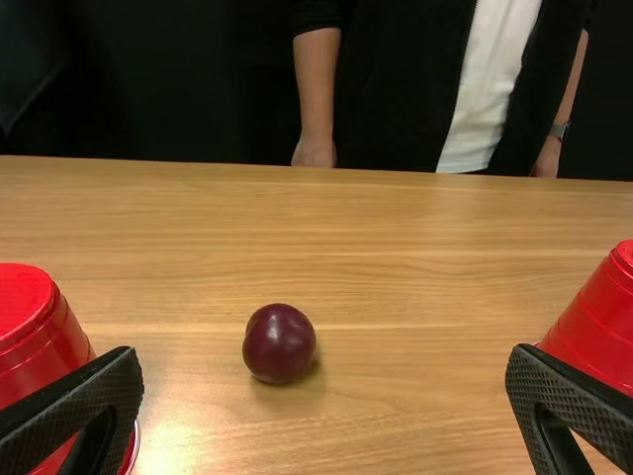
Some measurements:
**Find the ball and give the pixel.**
[279, 342]

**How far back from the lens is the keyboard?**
not in view

